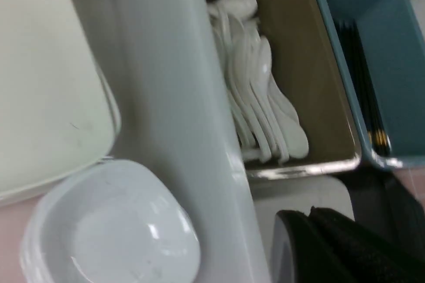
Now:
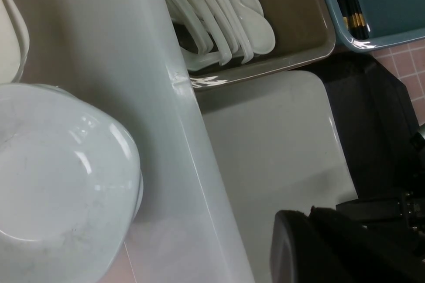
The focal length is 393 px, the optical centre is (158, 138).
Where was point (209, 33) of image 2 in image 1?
[253, 132]
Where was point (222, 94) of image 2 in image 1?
[258, 186]
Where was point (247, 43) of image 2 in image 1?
[284, 146]
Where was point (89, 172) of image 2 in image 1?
[156, 238]
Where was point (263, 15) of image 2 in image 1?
[299, 124]
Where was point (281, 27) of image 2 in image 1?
[314, 135]
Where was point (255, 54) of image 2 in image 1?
[290, 156]
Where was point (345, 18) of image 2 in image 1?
[369, 135]
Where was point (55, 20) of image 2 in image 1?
[130, 107]
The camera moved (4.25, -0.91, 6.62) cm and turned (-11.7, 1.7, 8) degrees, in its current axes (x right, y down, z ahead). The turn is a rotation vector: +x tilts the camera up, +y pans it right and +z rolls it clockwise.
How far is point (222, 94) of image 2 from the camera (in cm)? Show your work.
Match in image 1: (258, 186)
Lens distortion: small
With the camera's turn undone = (258, 186) rotated by (11.7, -1.7, -8) degrees = (246, 92)
Disparity in x = 246 − 222 = 24 px
Pixels from centre = 246 − 158 = 88 px
Depth = (focal length × move right − pixels from centre × move ahead) ÷ disparity = (393 × 4.25 − 88 × 6.62) ÷ 24 = (1670.25 − 582.56) ÷ 24 = 1087.69 ÷ 24 = 45.3 cm
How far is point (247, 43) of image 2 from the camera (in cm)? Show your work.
Match in image 1: (284, 146)
Lens distortion: small
With the camera's turn undone = (284, 146) rotated by (11.7, -1.7, -8) degrees = (268, 48)
Disparity in x = 268 − 247 = 21 px
Pixels from centre = 268 − 158 = 110 px
Depth = (focal length × move right − pixels from centre × move ahead) ÷ disparity = (393 × 4.25 − 110 × 6.62) ÷ 21 = (1670.25 − 728.2) ÷ 21 = 942.05 ÷ 21 = 44.9 cm
